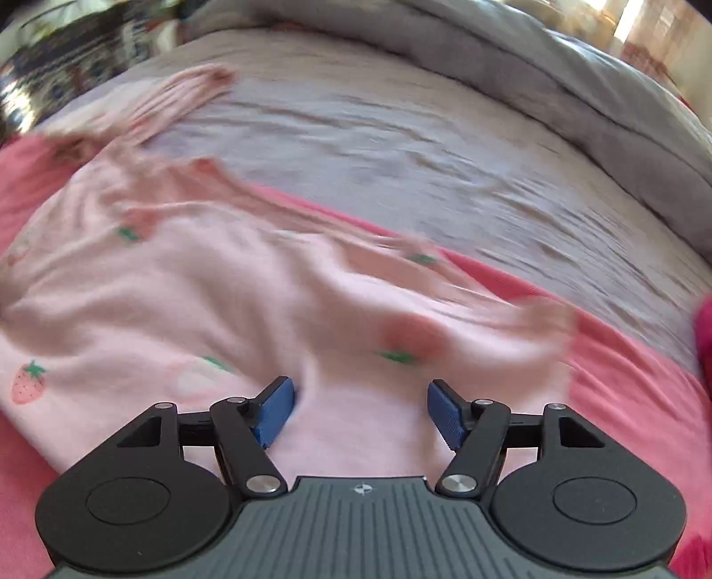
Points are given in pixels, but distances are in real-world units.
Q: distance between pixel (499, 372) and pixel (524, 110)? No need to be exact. 56 centimetres
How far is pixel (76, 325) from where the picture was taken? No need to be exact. 14 centimetres
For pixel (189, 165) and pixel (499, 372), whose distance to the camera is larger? pixel (189, 165)
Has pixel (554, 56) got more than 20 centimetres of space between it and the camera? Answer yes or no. yes
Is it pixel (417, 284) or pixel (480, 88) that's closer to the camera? pixel (417, 284)
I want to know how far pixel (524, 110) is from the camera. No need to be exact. 49 centimetres
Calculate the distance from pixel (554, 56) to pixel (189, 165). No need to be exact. 64 centimetres
